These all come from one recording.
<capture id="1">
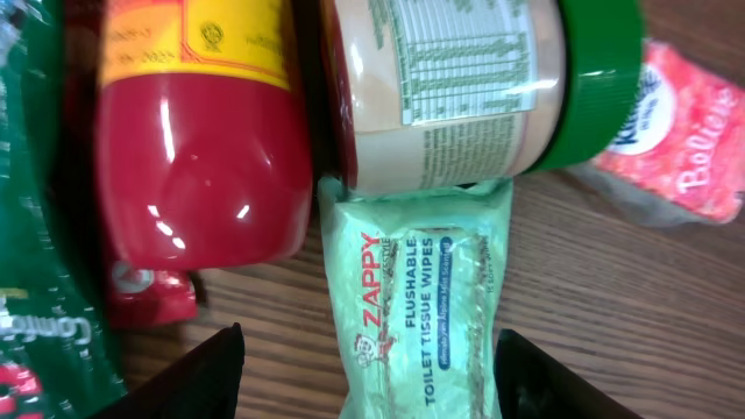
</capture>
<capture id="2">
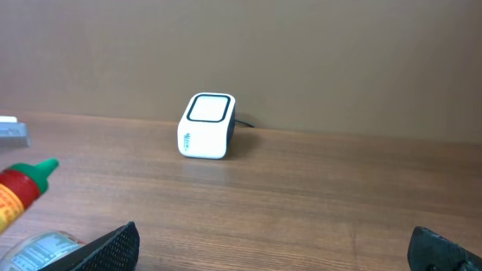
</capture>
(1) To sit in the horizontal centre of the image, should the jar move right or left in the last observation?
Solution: right
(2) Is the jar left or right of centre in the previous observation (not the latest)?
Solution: right
